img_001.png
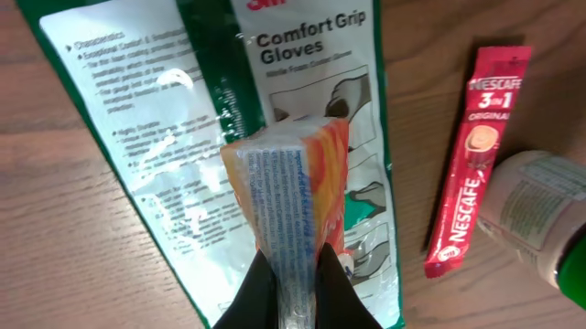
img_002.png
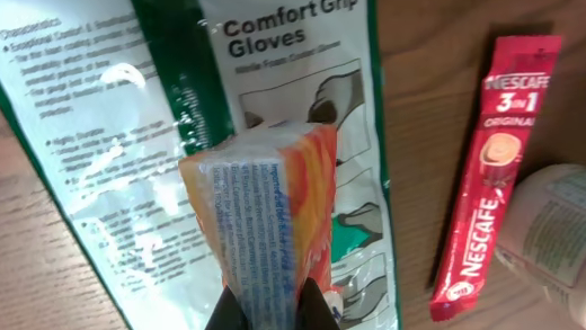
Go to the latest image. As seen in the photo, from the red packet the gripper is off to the left.
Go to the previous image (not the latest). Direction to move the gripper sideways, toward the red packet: right.
